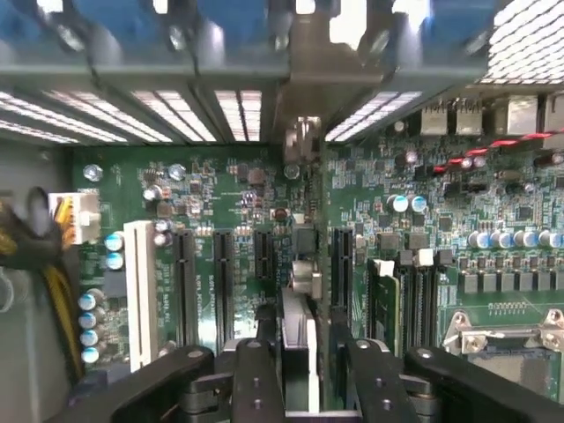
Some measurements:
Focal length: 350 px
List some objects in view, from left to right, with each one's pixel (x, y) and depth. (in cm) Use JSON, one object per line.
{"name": "black yellow cable bundle", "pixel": [21, 248], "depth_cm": 11.4}
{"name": "green circuit board", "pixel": [238, 190], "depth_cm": 17.9}
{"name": "green circuit board", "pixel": [518, 196], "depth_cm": 18.8}

